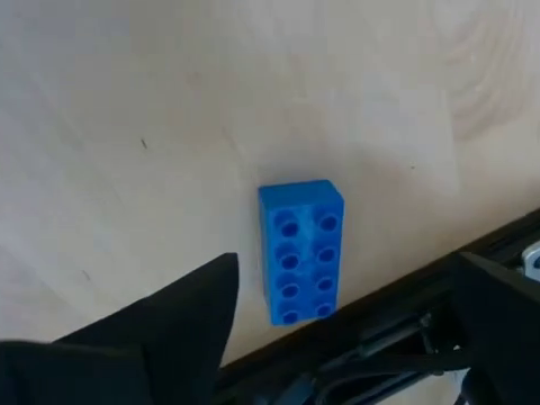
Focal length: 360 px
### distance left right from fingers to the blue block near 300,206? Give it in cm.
1.4 left

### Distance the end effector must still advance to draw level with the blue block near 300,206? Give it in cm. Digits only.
2.7

